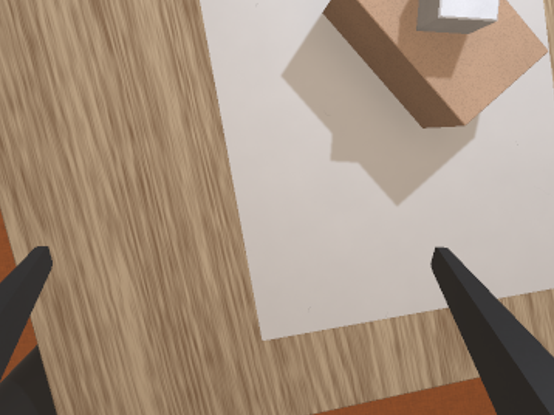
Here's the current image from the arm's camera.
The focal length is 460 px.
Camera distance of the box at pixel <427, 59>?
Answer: 14.3 in.
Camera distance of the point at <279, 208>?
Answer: 18.0 in.
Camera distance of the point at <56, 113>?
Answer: 16.7 in.
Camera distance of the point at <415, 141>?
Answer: 18.1 in.
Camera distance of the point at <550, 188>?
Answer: 18.8 in.
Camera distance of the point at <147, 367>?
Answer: 18.5 in.
